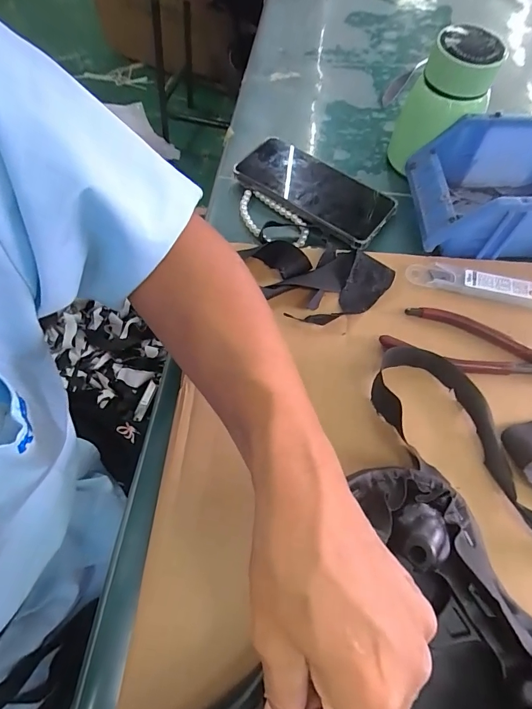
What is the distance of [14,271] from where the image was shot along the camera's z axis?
0.179 m

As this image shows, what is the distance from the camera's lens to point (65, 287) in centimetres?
19.7

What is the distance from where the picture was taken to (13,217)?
16.0 cm

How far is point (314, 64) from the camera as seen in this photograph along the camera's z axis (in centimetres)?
56.5

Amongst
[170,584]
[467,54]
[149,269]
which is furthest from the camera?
[467,54]

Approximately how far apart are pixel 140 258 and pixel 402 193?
34.2 centimetres

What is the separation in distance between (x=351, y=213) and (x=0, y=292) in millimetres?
311

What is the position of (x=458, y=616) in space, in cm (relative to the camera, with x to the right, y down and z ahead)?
(10.3, 14.0, 20.3)

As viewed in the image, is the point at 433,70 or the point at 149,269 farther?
the point at 433,70

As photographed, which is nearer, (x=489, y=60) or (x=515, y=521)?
(x=515, y=521)

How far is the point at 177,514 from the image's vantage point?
275mm

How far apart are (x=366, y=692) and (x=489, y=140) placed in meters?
0.452

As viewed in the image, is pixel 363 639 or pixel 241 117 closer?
pixel 363 639

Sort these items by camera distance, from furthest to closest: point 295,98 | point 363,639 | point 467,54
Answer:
point 295,98
point 467,54
point 363,639

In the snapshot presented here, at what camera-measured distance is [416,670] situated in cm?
14.0

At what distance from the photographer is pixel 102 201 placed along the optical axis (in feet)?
0.542

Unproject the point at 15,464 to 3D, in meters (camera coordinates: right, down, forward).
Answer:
(-0.139, 0.061, 0.211)

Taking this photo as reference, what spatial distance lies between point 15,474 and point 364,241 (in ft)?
1.096

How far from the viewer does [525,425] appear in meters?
0.283

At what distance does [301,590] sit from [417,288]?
274mm

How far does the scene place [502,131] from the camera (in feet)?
1.214

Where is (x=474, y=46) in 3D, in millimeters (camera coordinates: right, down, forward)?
(187, -276, 341)

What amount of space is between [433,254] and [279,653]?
33.4cm
